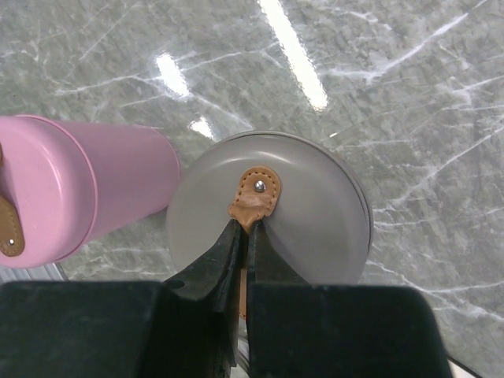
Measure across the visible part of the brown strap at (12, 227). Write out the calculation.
True size ≈ 3.5 cm
Endpoints: (12, 205), (12, 256)
Apparent size = 256 − 205 = 51 px
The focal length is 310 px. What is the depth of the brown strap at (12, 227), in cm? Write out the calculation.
Depth = focal length × true size ÷ apparent size = 310 × 3.5 ÷ 51 = 21.3 cm
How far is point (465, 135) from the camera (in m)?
0.29
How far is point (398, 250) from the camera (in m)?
0.32
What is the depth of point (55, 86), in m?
0.37
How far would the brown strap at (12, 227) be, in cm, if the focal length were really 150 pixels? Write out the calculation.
Depth = focal length × true size ÷ apparent size = 150 × 3.5 ÷ 51 = 10.3 cm
